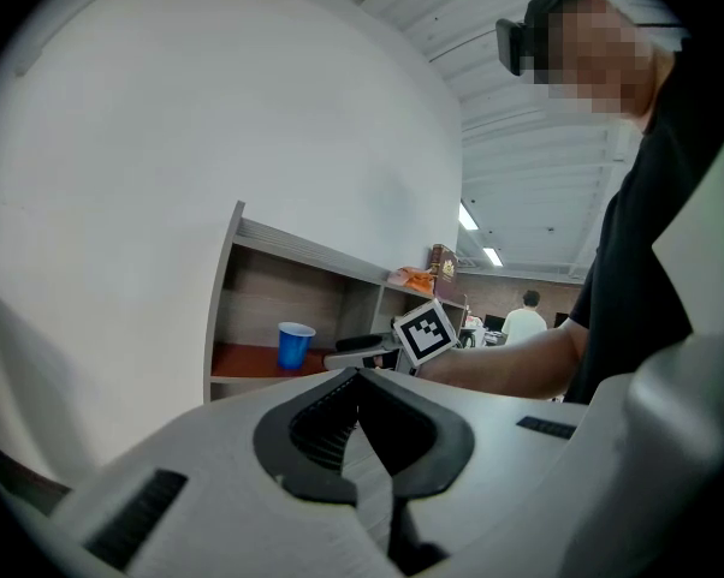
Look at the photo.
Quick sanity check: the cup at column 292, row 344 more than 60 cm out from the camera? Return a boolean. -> false
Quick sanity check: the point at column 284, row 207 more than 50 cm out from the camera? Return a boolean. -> false
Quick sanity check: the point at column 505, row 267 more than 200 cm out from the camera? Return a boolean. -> true
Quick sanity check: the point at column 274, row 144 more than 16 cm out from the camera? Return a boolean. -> true
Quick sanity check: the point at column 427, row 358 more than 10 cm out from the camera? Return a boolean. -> true
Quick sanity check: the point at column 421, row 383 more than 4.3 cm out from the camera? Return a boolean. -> true
